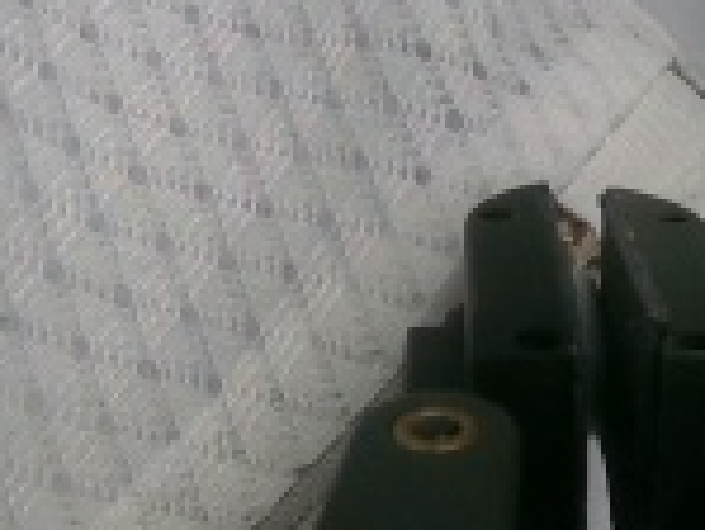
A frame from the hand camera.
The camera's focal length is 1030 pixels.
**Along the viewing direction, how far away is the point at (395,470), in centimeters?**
The point at (395,470) sits about 7.2 cm away.

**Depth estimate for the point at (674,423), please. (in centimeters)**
Somewhere near 7.9 cm.

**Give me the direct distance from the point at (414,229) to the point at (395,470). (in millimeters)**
Straight line: 58 mm.

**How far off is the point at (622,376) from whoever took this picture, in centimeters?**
It's about 9.0 cm away.

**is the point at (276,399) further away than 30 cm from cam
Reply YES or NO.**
NO.

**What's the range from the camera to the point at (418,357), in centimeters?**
Somewhere near 9.4 cm.

